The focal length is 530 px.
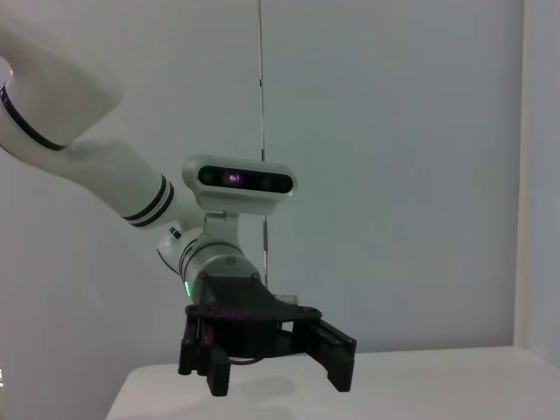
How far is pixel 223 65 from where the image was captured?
0.725 m

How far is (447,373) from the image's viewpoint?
28.56 inches

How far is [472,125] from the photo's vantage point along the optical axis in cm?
77.1

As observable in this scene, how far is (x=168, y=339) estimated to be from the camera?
773 millimetres

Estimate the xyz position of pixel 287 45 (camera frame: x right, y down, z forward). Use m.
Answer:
(0.002, -0.229, 0.728)

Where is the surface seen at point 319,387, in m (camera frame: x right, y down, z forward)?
(0.043, 0.225, 0.685)

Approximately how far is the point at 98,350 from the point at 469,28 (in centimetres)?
69.6

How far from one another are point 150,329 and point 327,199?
0.317 metres

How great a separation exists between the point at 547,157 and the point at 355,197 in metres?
0.264

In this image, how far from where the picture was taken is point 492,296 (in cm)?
81.2

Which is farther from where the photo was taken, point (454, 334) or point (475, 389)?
point (454, 334)

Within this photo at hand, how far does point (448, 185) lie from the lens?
78.1 centimetres

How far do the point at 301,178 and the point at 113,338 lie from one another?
1.163 feet

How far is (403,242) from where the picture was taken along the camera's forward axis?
2.581ft

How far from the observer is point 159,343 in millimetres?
772

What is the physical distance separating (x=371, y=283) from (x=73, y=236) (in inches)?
17.01

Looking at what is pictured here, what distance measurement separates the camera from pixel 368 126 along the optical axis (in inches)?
29.77

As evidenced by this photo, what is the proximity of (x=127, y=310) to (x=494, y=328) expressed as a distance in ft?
1.808

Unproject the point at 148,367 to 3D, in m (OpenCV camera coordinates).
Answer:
(-0.195, 0.220, 0.756)
